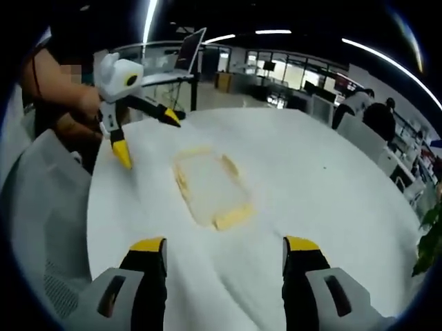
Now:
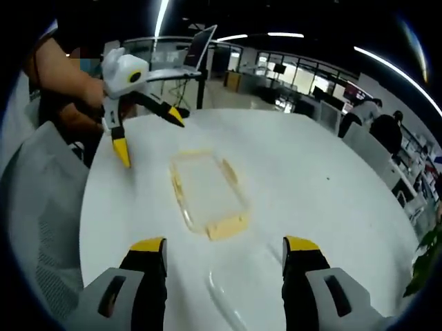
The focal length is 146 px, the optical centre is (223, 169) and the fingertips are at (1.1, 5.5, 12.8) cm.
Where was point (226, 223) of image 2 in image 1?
[231, 214]
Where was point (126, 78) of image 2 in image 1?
[122, 81]
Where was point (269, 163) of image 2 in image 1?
[267, 156]
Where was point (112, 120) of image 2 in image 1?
[110, 123]
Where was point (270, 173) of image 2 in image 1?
[268, 165]
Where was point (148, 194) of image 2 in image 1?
[150, 193]
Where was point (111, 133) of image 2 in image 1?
[110, 136]
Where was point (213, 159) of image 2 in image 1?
[212, 156]
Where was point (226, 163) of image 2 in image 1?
[226, 158]
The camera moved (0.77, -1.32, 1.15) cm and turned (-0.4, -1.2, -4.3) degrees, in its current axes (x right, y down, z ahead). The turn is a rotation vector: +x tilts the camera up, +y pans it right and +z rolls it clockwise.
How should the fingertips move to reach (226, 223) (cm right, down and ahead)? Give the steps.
Same point in image 1: (231, 214)
Lens distortion: small
Without the rotation = (231, 214) rotated by (0.4, 1.2, 4.3) degrees = (231, 214)
Shift in y = 214 - 223 = -9 px, too small to triangulate
Depth ≈ 20.9 cm
Right of the camera ≈ 0.5 cm
Down from the camera ≈ 8.2 cm
From the fingertips = (right, down, depth) - fingertips = (0.5, 8.2, 20.9) - (1.1, 5.5, 12.8) = (-0.6, 2.7, 8.1) cm
Is that point where the fingertips would close? no
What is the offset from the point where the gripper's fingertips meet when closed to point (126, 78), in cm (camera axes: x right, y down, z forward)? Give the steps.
Same point in image 1: (122, 81)
Lens distortion: too large to triangulate
Depth ≈ 16.0 cm
Right of the camera ≈ -15.5 cm
Down from the camera ≈ -14.6 cm
From the fingertips = (right, down, depth) - fingertips = (-15.5, -14.6, 16.0) - (1.1, 5.5, 12.8) = (-16.6, -20.1, 3.2) cm
Is that point where the fingertips would close? no
